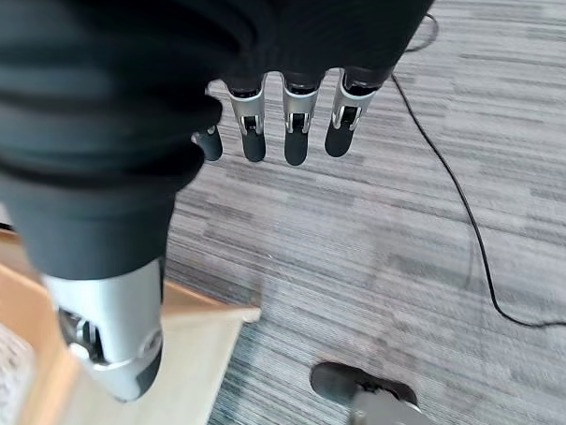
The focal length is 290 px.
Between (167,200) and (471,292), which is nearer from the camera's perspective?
(167,200)

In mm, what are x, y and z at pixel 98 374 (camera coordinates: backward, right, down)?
(-79, -52, 45)

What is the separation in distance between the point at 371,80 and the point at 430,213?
0.555 metres

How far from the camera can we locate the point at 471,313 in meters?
0.537

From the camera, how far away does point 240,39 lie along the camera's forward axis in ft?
0.207

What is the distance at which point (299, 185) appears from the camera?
0.677 m

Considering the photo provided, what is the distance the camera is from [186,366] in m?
0.372

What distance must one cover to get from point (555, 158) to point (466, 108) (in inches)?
7.43

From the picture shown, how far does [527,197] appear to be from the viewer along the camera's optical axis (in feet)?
1.891

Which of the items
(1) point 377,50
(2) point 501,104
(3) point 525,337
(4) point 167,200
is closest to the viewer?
(4) point 167,200

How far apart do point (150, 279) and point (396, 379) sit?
23.12 inches

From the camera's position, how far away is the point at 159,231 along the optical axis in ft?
0.222

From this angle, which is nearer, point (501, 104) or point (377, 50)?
point (377, 50)

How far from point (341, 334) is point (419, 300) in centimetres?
15.9

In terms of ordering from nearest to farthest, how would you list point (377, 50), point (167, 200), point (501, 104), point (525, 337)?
point (167, 200)
point (377, 50)
point (525, 337)
point (501, 104)

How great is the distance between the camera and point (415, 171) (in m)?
0.634

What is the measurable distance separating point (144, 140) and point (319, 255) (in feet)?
1.920

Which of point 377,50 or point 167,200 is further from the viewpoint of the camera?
point 377,50

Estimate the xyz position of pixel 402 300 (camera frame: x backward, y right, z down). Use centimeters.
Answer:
(-56.4, 22.8, 16.7)

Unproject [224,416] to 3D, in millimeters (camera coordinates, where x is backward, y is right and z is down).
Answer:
(-569, -118, 409)

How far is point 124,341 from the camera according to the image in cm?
7.4

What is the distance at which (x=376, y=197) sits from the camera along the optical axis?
634 mm

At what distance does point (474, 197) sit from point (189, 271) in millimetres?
621
